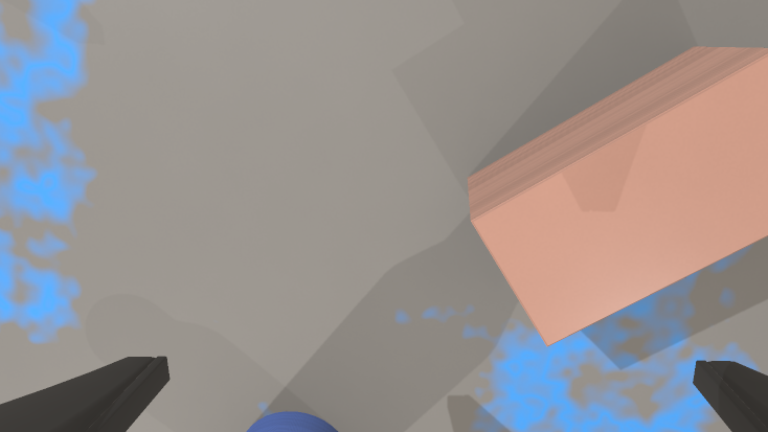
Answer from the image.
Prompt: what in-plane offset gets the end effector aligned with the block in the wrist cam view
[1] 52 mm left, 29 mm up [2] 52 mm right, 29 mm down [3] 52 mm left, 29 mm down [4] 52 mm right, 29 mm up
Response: [4] 52 mm right, 29 mm up

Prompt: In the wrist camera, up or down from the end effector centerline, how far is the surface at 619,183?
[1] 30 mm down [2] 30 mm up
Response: [2] 30 mm up

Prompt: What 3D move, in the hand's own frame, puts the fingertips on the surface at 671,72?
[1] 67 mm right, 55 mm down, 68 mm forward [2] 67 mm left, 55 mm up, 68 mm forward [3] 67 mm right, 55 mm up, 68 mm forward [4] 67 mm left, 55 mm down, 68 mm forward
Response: [3] 67 mm right, 55 mm up, 68 mm forward

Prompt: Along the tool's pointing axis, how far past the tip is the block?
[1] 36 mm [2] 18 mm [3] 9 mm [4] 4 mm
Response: [1] 36 mm

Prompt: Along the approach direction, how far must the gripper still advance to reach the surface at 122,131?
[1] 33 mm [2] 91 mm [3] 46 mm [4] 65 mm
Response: [2] 91 mm

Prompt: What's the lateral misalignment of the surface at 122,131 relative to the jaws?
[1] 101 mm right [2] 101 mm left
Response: [2] 101 mm left

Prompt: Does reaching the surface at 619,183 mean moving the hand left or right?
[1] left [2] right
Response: [2] right

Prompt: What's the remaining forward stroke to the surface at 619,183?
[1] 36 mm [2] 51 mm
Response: [1] 36 mm

